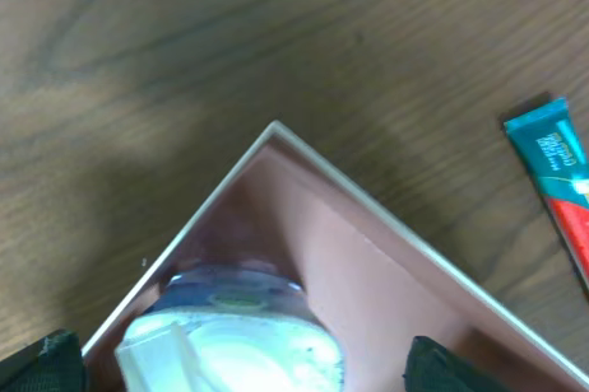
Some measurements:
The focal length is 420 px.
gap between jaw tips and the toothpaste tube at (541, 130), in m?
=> 0.235
